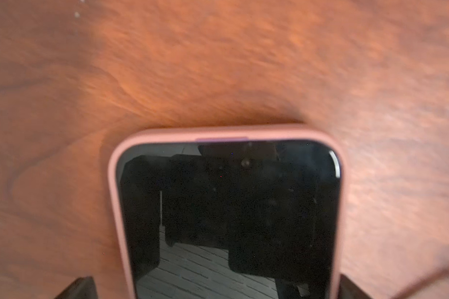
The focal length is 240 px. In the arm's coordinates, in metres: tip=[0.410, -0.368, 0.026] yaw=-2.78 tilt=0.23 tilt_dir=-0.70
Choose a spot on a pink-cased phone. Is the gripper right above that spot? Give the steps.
Pink-cased phone: at (227, 242)
Going straight down, the gripper lands at: (213, 281)
Gap right in the picture ≈ 0.005 m
Gap up in the picture ≈ 0.017 m
Picture right, in the arm's axes = (cos(yaw), sin(yaw)) = (cos(-2.78), sin(-2.78)) = (-0.935, -0.354)
Picture up, in the arm's axes = (-sin(yaw), cos(yaw)) = (0.354, -0.935)
Move = gap right × picture right + gap up × picture up = 0.005 × (-0.935, -0.354) + 0.017 × (0.354, -0.935) = (0.001, -0.018) m
Goal = tip + move = (0.410, -0.368) + (0.001, -0.018) = (0.411, -0.386) m
Length of the move = √(0.001² + (-0.018)²) = 0.018 m
Lined up (within 0.02 m)? 0.018 < 0.02, so yes
